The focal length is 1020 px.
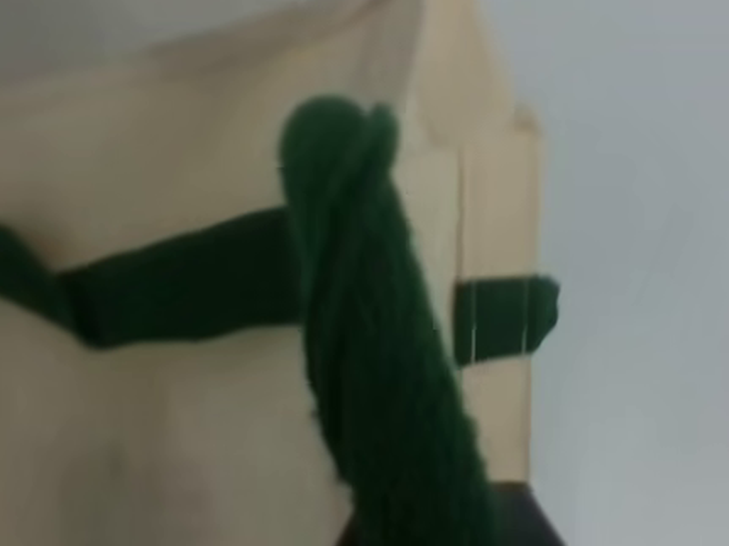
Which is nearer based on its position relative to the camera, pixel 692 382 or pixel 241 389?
pixel 241 389

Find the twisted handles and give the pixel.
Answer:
[381, 387]

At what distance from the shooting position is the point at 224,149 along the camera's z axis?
423 mm

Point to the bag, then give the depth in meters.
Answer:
[188,457], 0.400 meters

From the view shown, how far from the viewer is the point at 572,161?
51.8cm

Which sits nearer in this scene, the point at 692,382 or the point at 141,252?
the point at 141,252

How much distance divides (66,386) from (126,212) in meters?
0.073

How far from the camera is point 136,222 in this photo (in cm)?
41.8

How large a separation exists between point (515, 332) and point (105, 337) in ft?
0.620

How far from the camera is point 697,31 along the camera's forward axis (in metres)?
0.553

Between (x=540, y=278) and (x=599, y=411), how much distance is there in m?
0.073

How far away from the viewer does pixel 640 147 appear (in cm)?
53.1

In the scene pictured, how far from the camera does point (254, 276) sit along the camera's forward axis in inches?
15.57

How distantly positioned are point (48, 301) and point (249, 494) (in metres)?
0.108

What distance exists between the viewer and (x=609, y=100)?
1.741 feet

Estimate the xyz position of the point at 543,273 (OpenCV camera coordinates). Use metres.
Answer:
(0.088, 0.000, 0.502)

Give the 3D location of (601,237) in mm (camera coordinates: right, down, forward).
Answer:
(120, -18, 515)

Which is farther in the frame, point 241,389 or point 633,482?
point 633,482

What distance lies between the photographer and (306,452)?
0.397m
